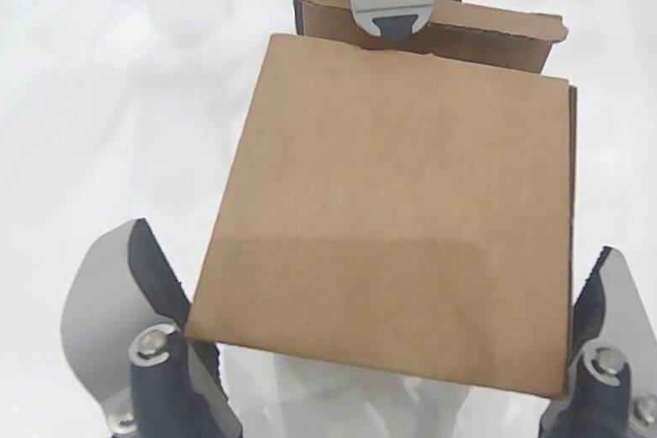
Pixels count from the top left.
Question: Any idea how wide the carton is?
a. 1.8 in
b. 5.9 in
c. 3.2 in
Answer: c

